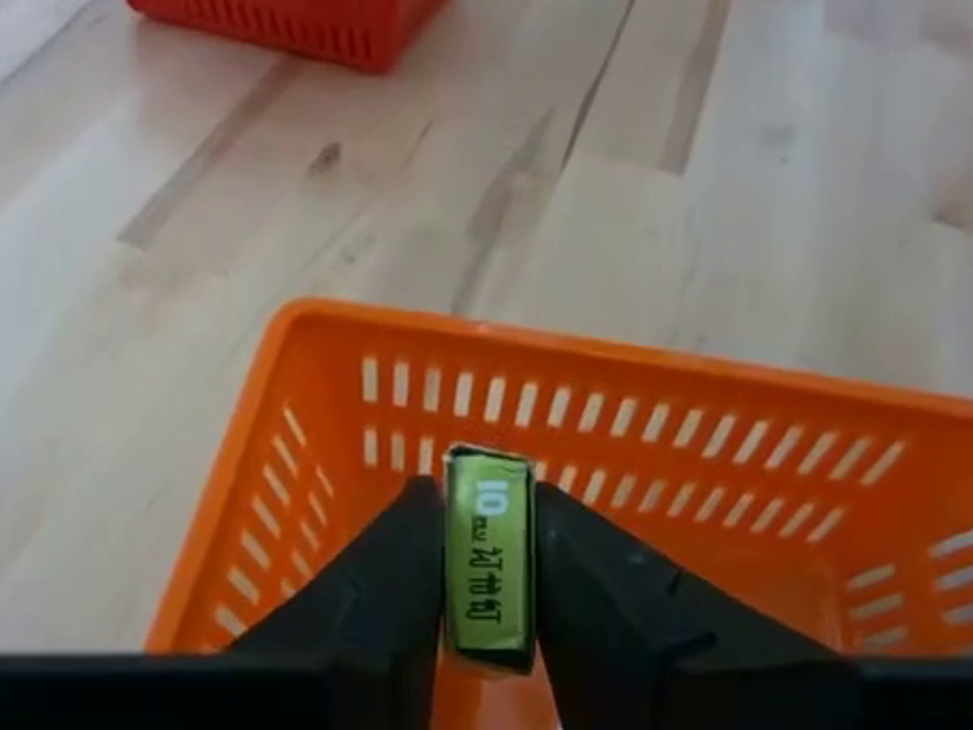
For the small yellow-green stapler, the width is 1.1cm.
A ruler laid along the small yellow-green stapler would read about 2.7cm.
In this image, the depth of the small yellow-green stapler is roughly 8.8cm.
